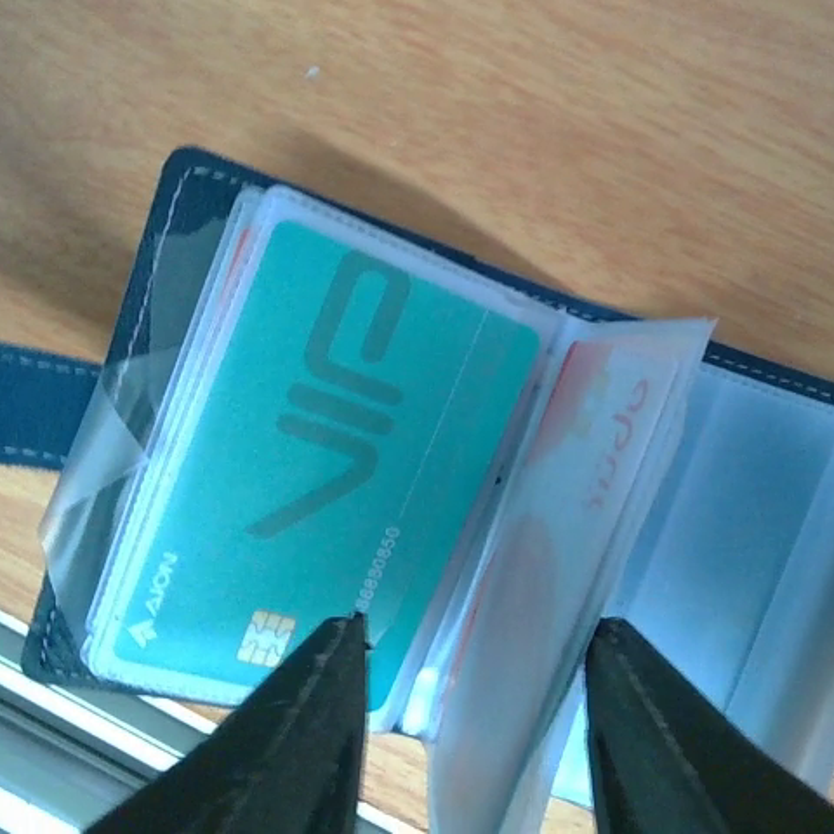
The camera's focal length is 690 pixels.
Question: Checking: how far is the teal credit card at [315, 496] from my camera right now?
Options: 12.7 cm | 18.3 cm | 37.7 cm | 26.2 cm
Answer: 12.7 cm

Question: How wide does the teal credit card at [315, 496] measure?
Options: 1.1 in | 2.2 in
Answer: 2.2 in

